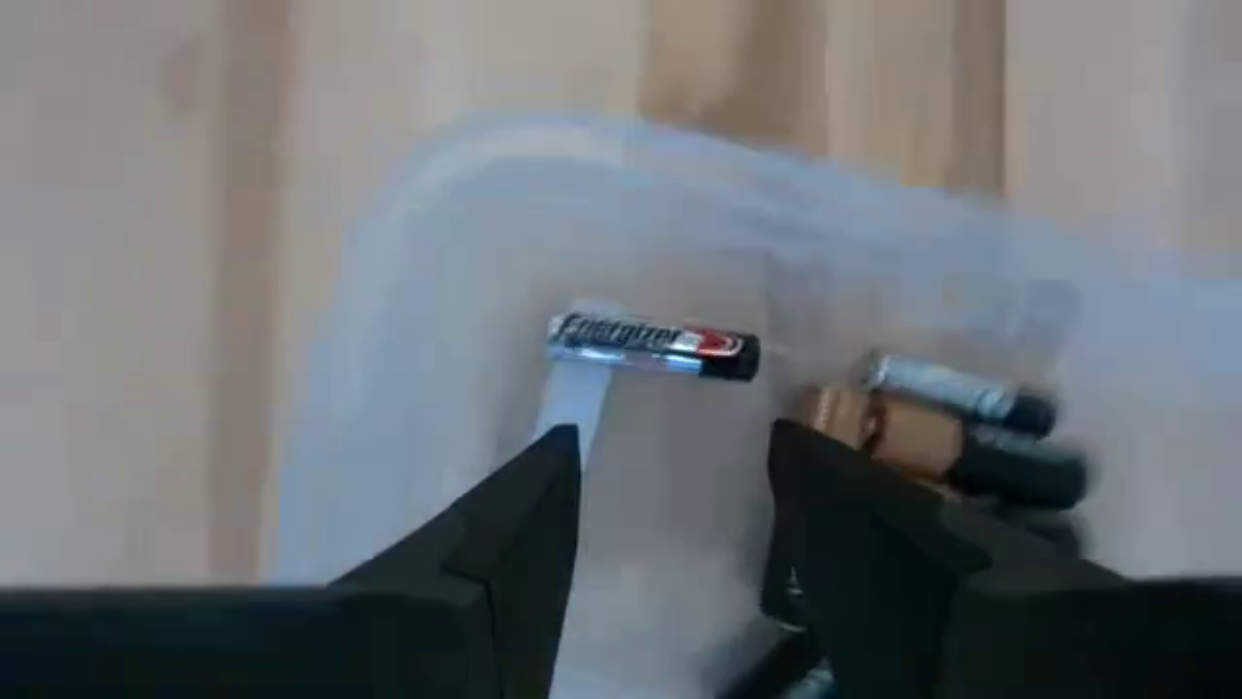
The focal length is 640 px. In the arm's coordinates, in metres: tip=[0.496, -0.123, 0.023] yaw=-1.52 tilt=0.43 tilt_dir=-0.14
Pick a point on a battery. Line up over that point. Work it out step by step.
Battery: at (651, 344)
Spot straight below the gripper: (657, 444)
Gap right in the picture: about -0.003 m
Gap up in the picture: about 0.021 m
Picture right, in the arm's axes = (cos(yaw), sin(yaw)) = (cos(-1.52), sin(-1.52)) = (0.051, -0.999)
Picture up, in the arm's axes = (-sin(yaw), cos(yaw)) = (0.999, 0.051)
Move = gap right * picture right + gap up * picture up = -0.003 * (0.051, -0.999) + 0.021 * (0.999, 0.051) = (0.021, 0.004) m
New position = tip + move = (0.496, -0.123) + (0.021, 0.004) = (0.517, -0.119) m
Distance to move = sqrt(0.021^2 + 0.004^2) = 0.021 m
Lined up before the move (within 0.02 m)? 0.021 >= 0.02, so no
